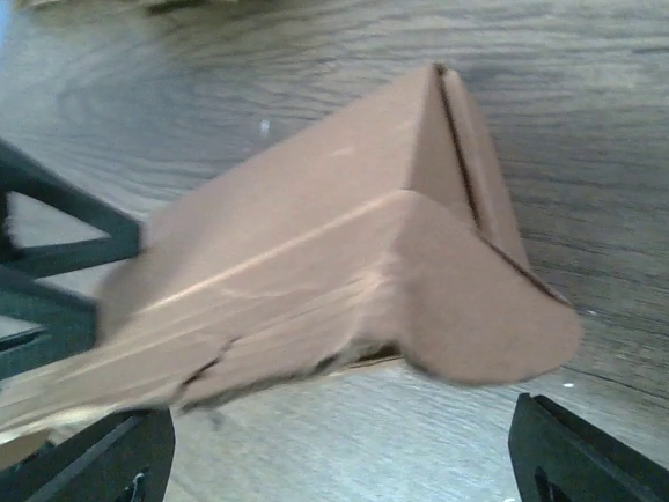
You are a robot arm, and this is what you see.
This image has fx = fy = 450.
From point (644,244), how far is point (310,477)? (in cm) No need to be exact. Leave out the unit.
18
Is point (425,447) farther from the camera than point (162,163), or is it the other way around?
point (162,163)
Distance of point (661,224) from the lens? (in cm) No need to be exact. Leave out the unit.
16
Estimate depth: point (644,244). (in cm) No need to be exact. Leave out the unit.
16
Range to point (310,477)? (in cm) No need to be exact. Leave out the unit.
22
